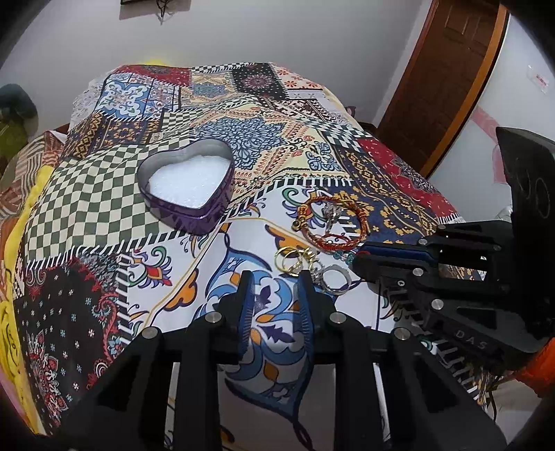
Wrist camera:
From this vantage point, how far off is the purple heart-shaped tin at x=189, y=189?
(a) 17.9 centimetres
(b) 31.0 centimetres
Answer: (a) 17.9 centimetres
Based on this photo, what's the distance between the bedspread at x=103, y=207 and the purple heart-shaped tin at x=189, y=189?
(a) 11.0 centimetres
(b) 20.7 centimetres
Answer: (a) 11.0 centimetres
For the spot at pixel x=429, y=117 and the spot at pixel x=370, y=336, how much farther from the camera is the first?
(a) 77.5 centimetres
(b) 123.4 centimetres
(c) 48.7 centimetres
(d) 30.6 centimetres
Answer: (b) 123.4 centimetres
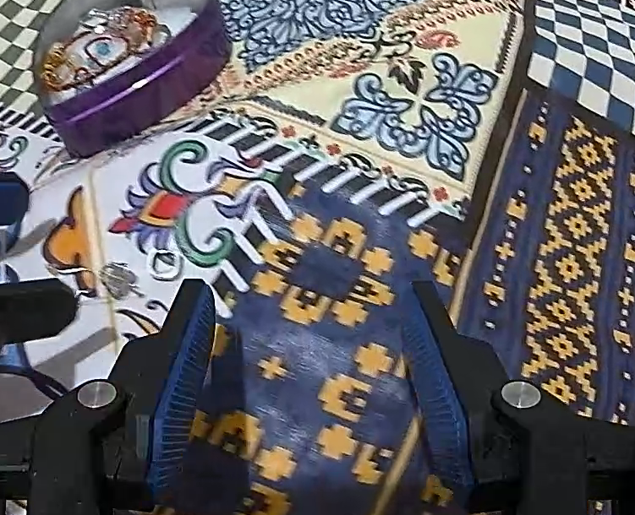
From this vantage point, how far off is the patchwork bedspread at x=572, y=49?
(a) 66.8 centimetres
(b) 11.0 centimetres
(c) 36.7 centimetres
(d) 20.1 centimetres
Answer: (d) 20.1 centimetres
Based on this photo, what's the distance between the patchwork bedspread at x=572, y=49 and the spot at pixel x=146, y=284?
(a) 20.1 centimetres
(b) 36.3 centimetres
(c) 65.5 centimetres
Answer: (a) 20.1 centimetres
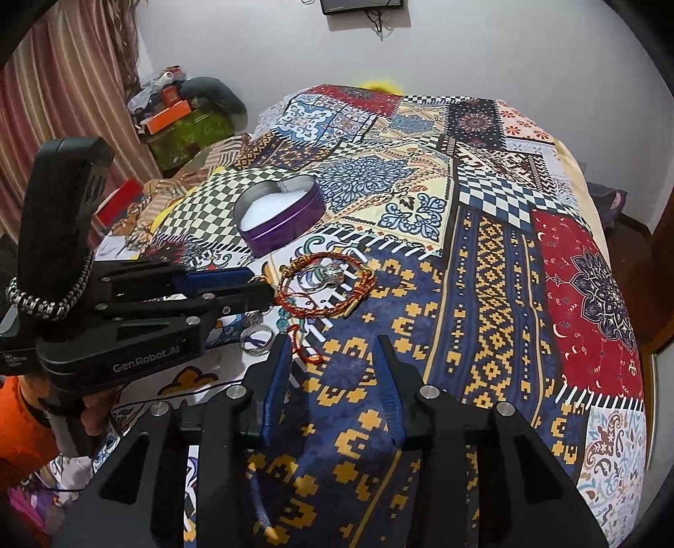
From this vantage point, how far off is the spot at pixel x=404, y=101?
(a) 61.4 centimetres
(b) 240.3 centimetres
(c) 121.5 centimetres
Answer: (a) 61.4 centimetres
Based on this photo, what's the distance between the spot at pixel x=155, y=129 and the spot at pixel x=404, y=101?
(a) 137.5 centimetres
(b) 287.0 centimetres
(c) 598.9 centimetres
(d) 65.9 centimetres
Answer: (a) 137.5 centimetres
